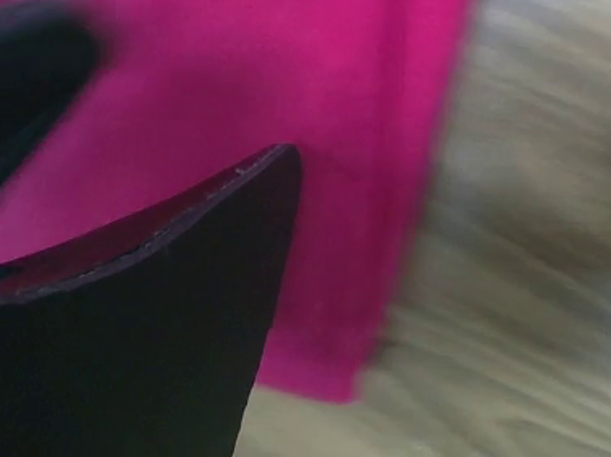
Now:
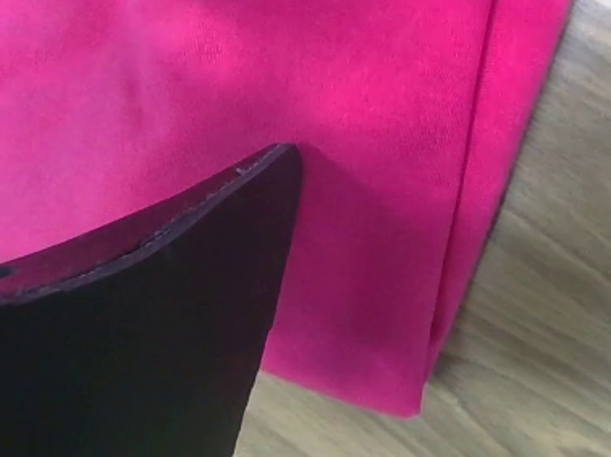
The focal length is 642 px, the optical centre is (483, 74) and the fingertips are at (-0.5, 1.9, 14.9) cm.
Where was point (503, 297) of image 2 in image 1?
[432, 278]
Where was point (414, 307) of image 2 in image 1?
[346, 289]
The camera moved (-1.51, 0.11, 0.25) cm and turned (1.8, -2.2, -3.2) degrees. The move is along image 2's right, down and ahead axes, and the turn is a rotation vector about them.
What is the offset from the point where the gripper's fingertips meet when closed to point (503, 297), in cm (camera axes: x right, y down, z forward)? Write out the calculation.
In image 1: (432, 278)
Lens distortion: small
Corrected for the turn = (432, 278) rotated by (-1.8, 2.2, 3.2) degrees = (444, 297)
Parallax in x = 444 − 503 = -59 px
Pixels from centre = 444 − 483 = -39 px
Depth = (focal length × move right − pixels from centre × move ahead) ÷ parallax = (642 × (-1.51) − (-39) × 0.25) ÷ (-59) = (-969.42 − (-9.75)) ÷ (-59) = -959.67 ÷ (-59) = 16.3 cm
Right of the camera = (x − centre x) × depth ÷ focal length = (503 − 483) × 16.3 ÷ 642 = 0.5 cm
Down from the camera = (y − centre y) × depth ÷ focal length = (297 − 74) × 16.3 ÷ 642 = 5.7 cm
From the fingertips = (right, down, depth) − fingertips = (0.5, 5.7, 16.3) − (-0.5, 1.9, 14.9) = (1.0, 3.8, 1.4) cm
Between the fingers? no
